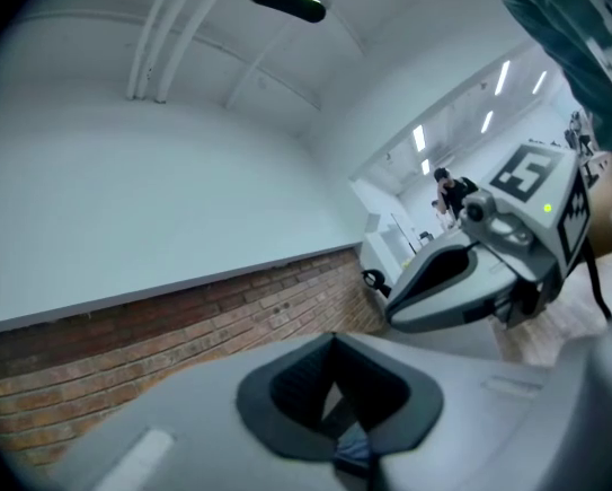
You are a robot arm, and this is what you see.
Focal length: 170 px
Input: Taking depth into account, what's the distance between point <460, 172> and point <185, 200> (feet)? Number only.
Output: 19.6
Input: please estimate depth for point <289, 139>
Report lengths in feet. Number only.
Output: 6.3
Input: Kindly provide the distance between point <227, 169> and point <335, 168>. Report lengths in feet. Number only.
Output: 4.4
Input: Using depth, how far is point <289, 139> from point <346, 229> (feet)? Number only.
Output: 4.4
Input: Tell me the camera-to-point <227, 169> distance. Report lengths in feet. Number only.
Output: 3.2
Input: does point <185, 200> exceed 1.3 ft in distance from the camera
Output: Yes.
